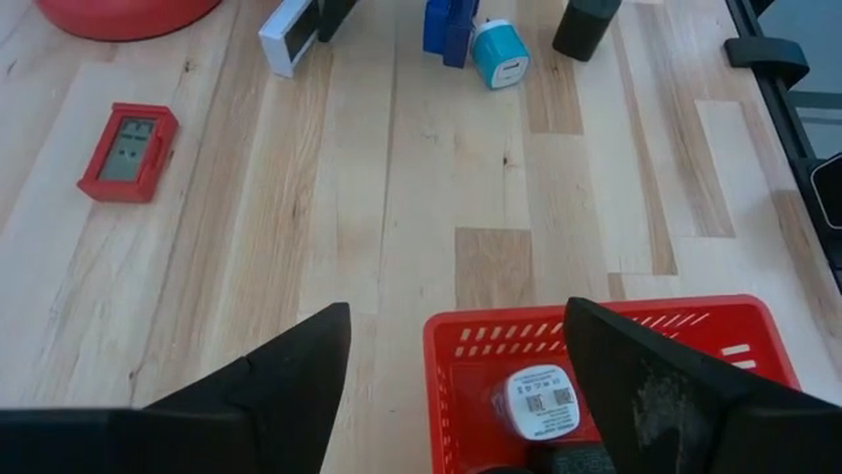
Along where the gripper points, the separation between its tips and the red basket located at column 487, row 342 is 7.9 centimeters.
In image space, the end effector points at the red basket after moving down.
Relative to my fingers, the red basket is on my right.
